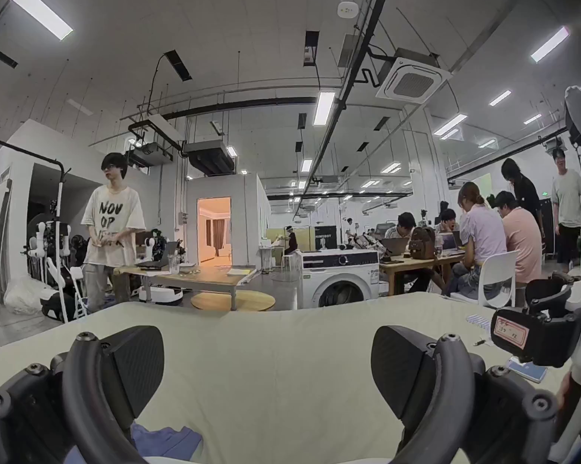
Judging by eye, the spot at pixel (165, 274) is 1.22 m from the camera.
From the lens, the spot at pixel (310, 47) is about 3.68 m away.
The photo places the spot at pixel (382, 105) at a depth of 5.88 m.
